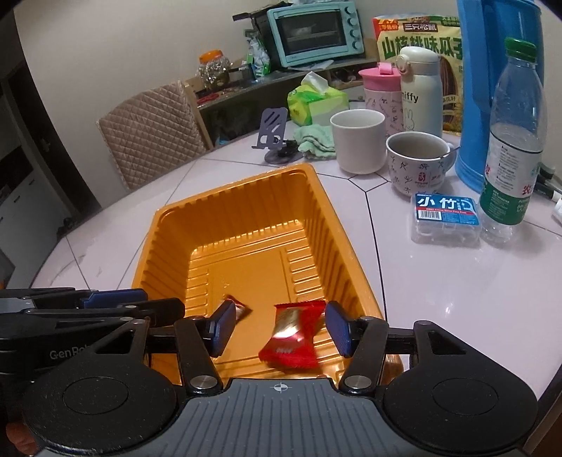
### Pick the farther one: the surface at (x=306, y=289) or the surface at (x=125, y=309).
the surface at (x=306, y=289)

### The surface at (x=272, y=158) — depth? Round it.
20 inches

### What's the range from the camera to the surface at (x=238, y=353)? Round it.
9 inches

### I'd like the distance from the camera to the surface at (x=494, y=233). Round it.
9 inches

